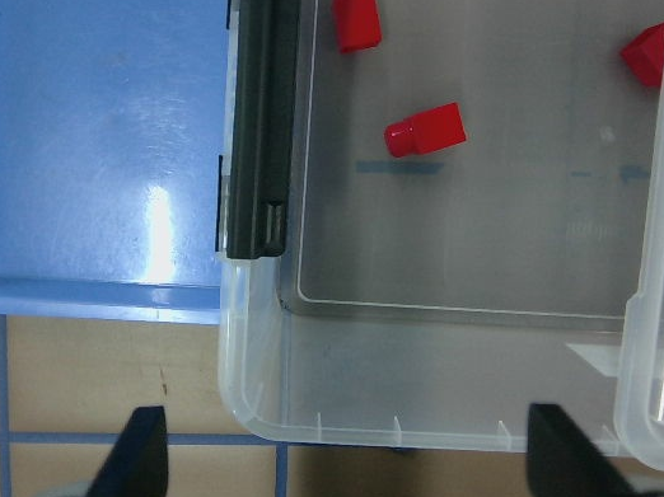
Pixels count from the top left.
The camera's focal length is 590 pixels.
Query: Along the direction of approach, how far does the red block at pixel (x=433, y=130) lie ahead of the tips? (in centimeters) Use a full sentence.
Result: Along where the gripper points, the separation between its tips and the red block at pixel (x=433, y=130) is 29.8 centimeters.
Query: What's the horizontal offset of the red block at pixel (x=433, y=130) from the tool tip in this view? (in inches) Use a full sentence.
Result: To line the gripper up with the red block at pixel (x=433, y=130), it needs to move 3.4 inches right.
